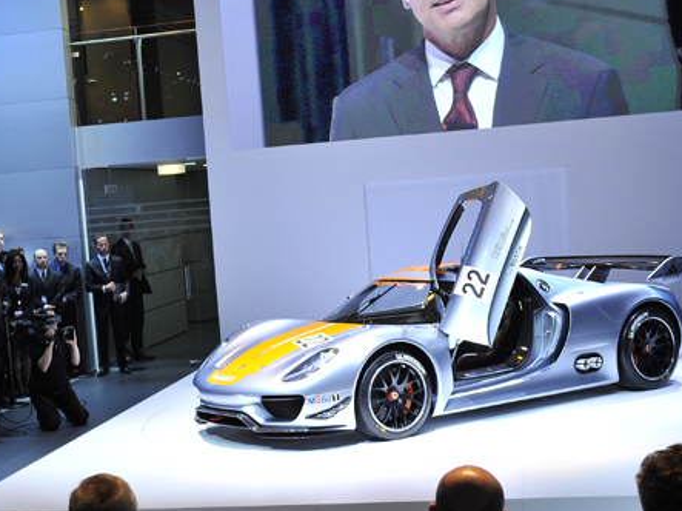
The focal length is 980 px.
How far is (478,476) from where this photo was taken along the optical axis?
2683 mm

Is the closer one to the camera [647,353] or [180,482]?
[180,482]

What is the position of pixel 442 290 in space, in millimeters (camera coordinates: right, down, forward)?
(674, 234, 6704)

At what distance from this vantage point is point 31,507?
5.50m

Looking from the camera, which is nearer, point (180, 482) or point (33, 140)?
point (180, 482)

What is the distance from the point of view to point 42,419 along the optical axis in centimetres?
834

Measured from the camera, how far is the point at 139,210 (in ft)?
42.8

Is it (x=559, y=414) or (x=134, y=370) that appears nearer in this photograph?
(x=559, y=414)

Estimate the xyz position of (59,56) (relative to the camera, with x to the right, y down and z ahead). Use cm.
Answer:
(-365, -259, 1249)

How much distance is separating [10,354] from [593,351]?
5.45 metres

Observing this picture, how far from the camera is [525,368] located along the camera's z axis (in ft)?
23.2

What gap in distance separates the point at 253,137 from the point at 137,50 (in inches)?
114

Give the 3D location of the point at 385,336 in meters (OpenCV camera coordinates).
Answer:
(0.28, 0.52, 6.42)

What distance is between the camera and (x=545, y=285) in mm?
7100

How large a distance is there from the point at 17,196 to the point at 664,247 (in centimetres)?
793

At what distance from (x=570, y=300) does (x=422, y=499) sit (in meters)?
2.44

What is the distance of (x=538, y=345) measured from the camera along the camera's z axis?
23.2 ft

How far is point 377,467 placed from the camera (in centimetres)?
594

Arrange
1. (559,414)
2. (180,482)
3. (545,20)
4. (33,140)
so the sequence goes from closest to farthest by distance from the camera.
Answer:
(180,482) → (559,414) → (545,20) → (33,140)

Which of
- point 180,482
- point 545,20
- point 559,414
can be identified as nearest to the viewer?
point 180,482

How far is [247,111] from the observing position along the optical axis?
11.1 meters

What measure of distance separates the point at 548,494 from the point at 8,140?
31.6ft

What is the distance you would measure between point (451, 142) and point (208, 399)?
5286 millimetres
